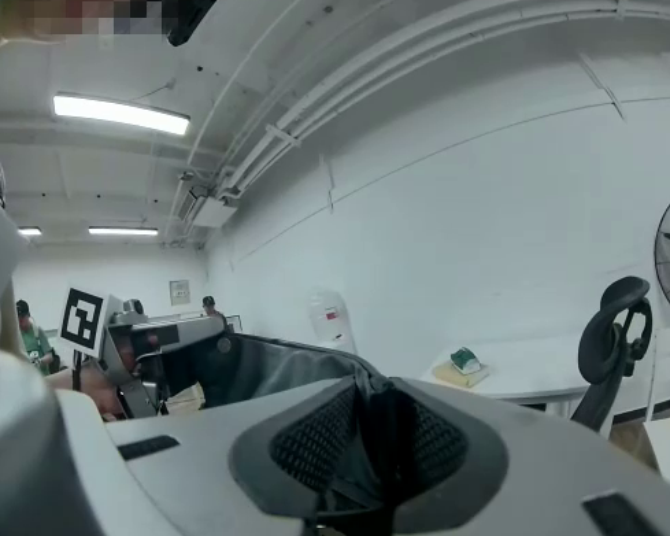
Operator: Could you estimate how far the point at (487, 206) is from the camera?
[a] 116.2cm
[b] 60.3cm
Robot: a
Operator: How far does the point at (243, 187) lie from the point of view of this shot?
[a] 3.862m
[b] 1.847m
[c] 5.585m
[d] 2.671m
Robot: d
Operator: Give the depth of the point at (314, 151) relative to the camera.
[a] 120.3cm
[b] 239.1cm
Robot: b
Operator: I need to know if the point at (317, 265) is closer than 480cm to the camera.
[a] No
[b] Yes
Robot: b
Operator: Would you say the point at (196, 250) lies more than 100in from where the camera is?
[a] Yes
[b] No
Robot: a
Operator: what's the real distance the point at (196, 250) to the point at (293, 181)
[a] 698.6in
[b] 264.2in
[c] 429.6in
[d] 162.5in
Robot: d
